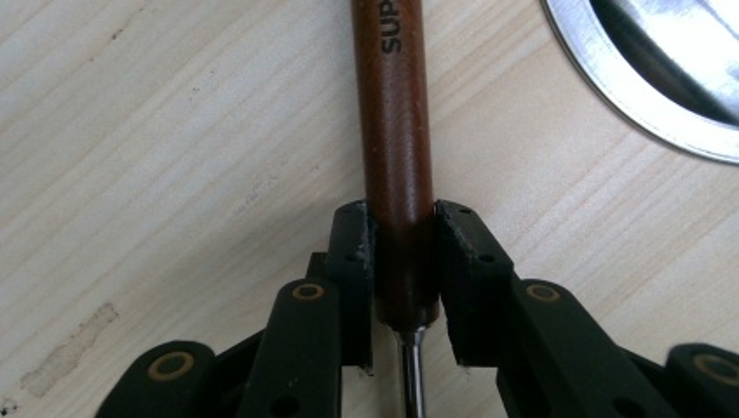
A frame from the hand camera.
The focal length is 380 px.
### Which is farther out, the thin metal shank at (413, 380) or point (143, 220)?
(1) the thin metal shank at (413, 380)
(2) point (143, 220)
2

### Can you tell how far point (337, 89) is from the camera?
(1) 6.5 cm
(2) 10.9 cm
2

### How far does point (591, 230) lie from the point of view of this shot?
(1) 11.3 cm
(2) 18.4 cm
(3) 7.0 cm
1

### Work out how far the thin metal shank at (413, 380) is from point (40, 305).
(1) 11.5 cm
(2) 5.6 cm
(3) 3.9 cm
(4) 8.1 cm
1

